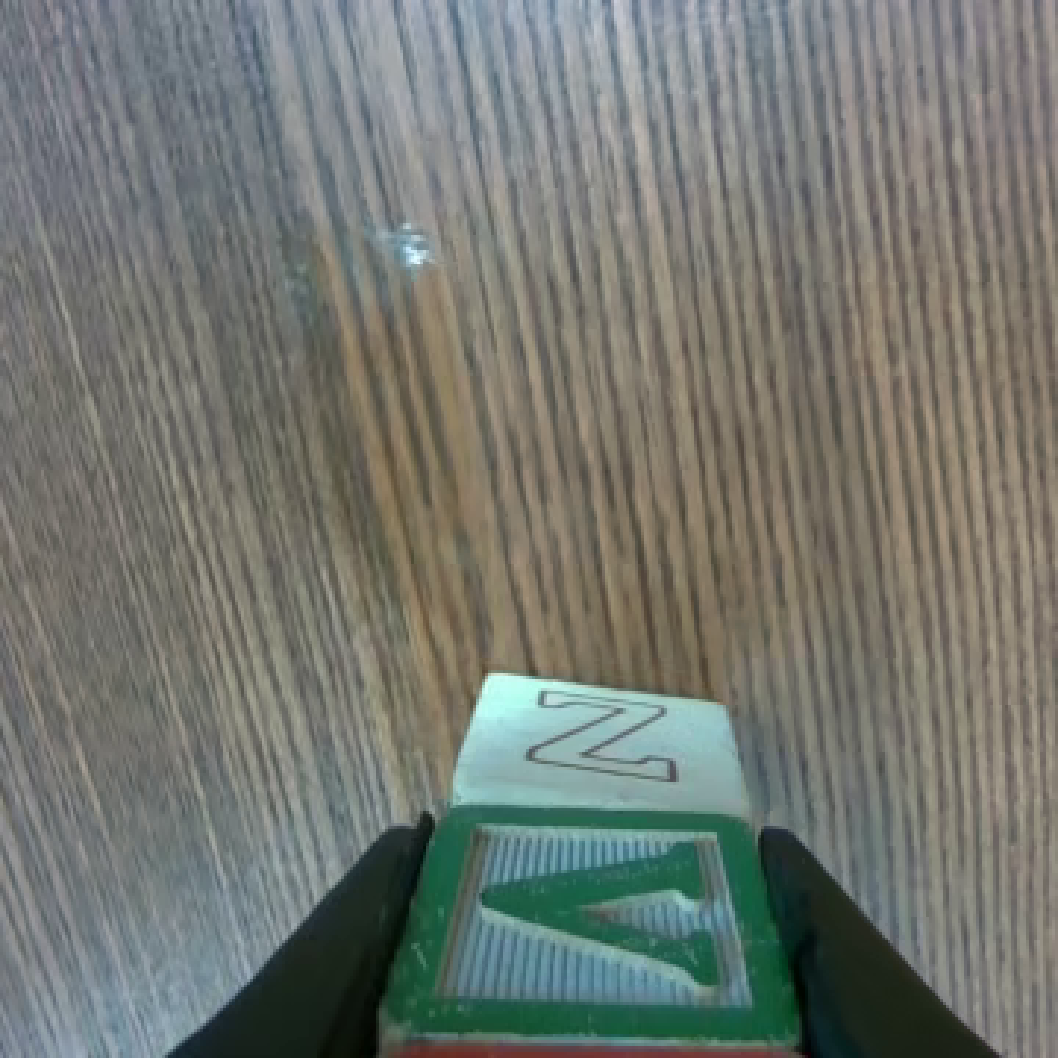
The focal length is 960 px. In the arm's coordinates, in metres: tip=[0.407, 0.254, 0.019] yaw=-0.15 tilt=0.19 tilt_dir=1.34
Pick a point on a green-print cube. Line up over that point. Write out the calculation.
Green-print cube: pixel (589, 936)
Where the gripper would land: (587, 735)
Gap right in the picture ≈ 0.001 m
Gap up in the picture ≈ 0.009 m, after correcting for the viewing angle (in raw pixels, the point is below the landing spot)
Picture right, in the arm's axes = (cos(yaw), sin(yaw)) = (cos(-0.15), sin(-0.15)) = (0.989, -0.149)
Picture up, in the arm's axes = (-sin(yaw), cos(yaw)) = (0.149, 0.989)
Move = gap right × picture right + gap up × picture up = 0.001 × (0.989, -0.149) + 0.009 × (0.149, 0.989) = (0.002, 0.009) m
Goal = tip + move = (0.407, 0.254) + (0.002, 0.009) = (0.409, 0.263) m
Distance to move = √(0.002² + 0.009²) = 0.009 m
Lined up before moving (within 0.02 m)? 0.009 < 0.02, so yes
